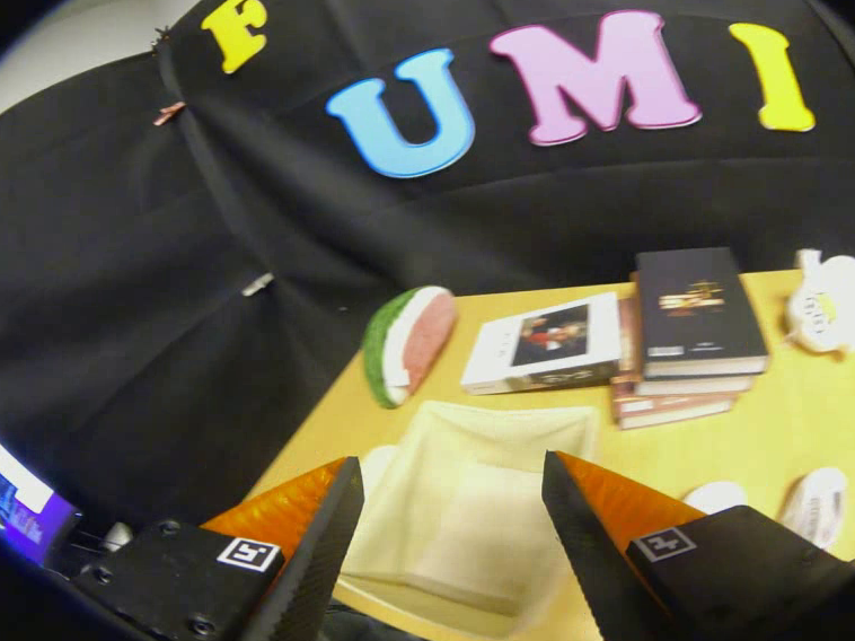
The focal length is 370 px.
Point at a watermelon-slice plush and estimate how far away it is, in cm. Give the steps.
Location: (408, 332)
Opposite edges: (370, 322), (435, 359)
Size in the image = √((435 − 370)² + (359 − 322)²) = 75 px
Physical size ≈ 14.3 cm
Distance from the camera = focal length × physical size / size in the image = 370 × 14.3 / 75 = 70.5 cm
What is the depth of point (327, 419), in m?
0.704
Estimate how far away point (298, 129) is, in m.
0.746
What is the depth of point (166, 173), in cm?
75.6
